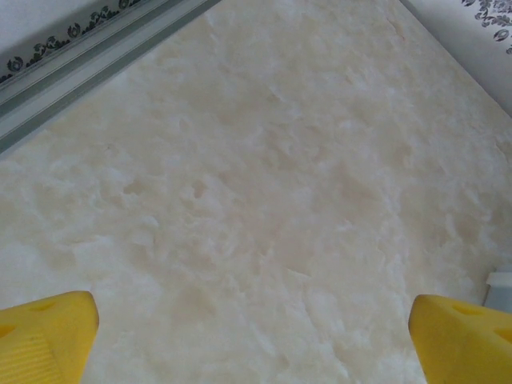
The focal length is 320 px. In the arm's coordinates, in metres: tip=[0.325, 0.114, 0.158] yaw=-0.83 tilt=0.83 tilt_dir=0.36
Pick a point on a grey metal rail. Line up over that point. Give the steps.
Grey metal rail: pixel (88, 60)
Where the gripper would land: (175, 299)
Offset right in the image ≈ -0.082 m
Offset up in the image ≈ 0.181 m
Image right, in the arm's axes = (cos(yaw), sin(yaw)) = (cos(-0.83), sin(-0.83)) = (0.675, -0.738)
Image up, in the arm's axes = (-sin(yaw), cos(yaw)) = (0.738, 0.675)
Move = offset right × image right + offset up × image up = -0.082 × (0.675, -0.738) + 0.181 × (0.738, 0.675) = (0.078, 0.183) m
Goal = tip + move = (0.325, 0.114) + (0.078, 0.183) = (0.403, 0.297) m
Length of the move = √(0.078² + 0.183²) = 0.199 m
Lined up already (within 0.02 m)? 0.199 ≥ 0.02, so no
